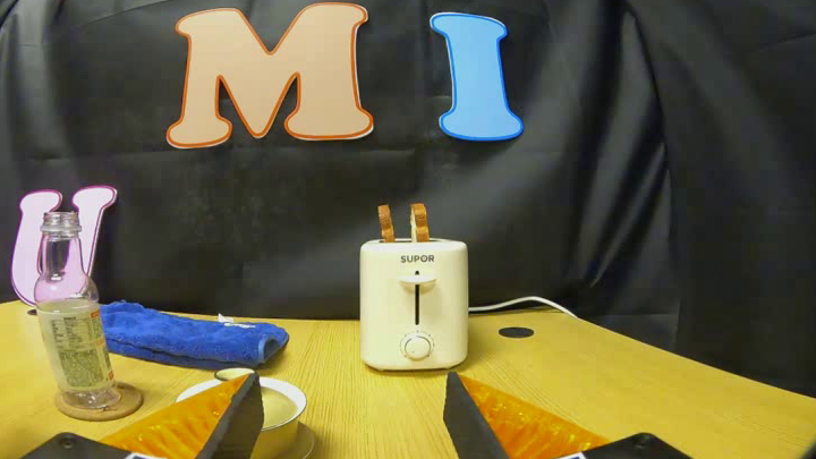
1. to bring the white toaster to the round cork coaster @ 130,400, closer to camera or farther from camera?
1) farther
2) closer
2
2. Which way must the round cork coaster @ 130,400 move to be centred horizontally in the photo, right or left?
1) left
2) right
2
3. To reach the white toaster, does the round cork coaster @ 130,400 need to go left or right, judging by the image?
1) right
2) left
1
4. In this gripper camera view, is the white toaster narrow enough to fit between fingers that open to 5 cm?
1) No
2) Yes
1
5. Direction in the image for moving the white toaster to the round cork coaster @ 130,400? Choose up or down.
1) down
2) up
1
